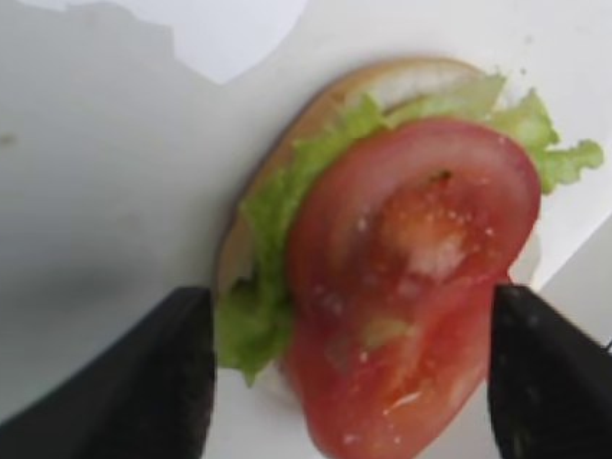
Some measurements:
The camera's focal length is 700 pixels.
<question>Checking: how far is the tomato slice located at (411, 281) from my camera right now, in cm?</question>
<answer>14.7 cm</answer>
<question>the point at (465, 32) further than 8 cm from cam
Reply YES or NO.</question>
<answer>YES</answer>
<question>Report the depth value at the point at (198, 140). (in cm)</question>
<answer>14.0 cm</answer>
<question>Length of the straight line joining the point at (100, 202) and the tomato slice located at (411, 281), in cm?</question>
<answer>6.4 cm</answer>
